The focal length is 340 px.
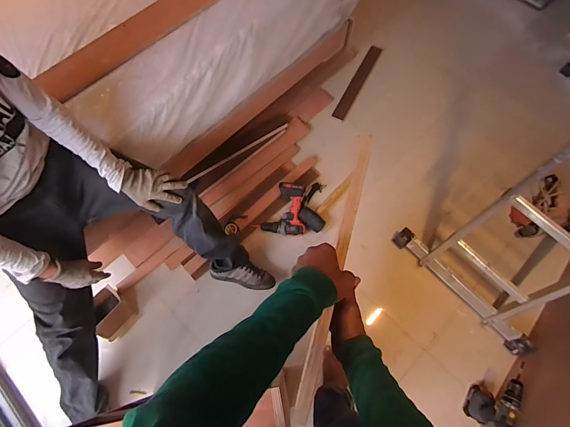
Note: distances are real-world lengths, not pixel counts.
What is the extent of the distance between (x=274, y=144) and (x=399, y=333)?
0.970 m

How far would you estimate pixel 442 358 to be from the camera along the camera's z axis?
1275mm

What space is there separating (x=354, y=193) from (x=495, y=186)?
1405 millimetres

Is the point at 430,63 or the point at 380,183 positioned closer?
the point at 380,183

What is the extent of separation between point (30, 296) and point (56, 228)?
0.693 ft

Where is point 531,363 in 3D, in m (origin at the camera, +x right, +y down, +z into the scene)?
(0.845, 0.513, 1.177)

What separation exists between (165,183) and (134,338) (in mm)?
674

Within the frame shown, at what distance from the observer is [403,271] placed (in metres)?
1.384

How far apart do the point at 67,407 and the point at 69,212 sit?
2.174 ft

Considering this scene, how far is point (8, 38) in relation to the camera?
1.080 m

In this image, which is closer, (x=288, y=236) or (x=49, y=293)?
(x=49, y=293)

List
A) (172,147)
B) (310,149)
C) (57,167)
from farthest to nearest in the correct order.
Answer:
1. (310,149)
2. (172,147)
3. (57,167)

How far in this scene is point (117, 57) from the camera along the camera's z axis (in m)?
1.144

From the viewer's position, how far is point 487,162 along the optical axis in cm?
166.9

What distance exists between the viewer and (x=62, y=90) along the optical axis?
108.0cm

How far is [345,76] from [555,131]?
94.1 cm

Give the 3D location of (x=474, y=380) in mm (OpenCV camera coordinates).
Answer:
(678, 598, 1230)

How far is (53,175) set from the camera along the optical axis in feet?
3.097

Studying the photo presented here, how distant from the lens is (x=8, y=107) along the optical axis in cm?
80.8

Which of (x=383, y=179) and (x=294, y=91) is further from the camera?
(x=294, y=91)

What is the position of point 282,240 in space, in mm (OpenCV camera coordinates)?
(-9, 115, 1448)

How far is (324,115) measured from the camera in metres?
1.646

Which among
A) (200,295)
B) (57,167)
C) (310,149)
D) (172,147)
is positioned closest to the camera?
(57,167)
